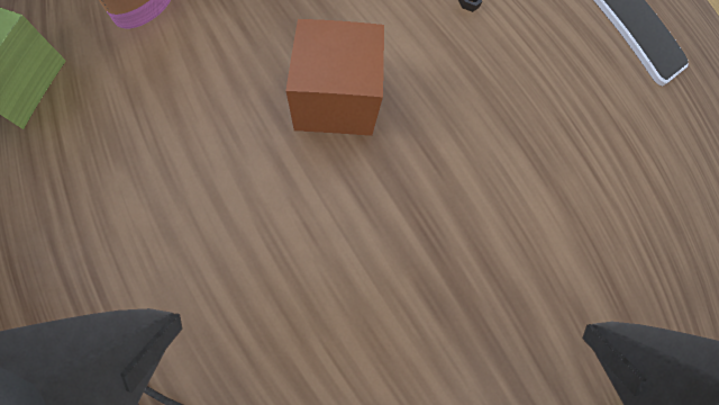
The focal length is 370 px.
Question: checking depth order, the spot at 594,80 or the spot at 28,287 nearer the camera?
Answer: the spot at 28,287

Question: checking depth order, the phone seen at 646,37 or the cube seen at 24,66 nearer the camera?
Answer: the cube

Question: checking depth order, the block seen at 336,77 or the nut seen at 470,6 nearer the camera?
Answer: the block

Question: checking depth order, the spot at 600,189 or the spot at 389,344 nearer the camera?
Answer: the spot at 389,344

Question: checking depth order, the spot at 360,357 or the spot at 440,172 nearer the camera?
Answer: the spot at 360,357

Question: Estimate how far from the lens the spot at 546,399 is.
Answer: approx. 15.2 cm

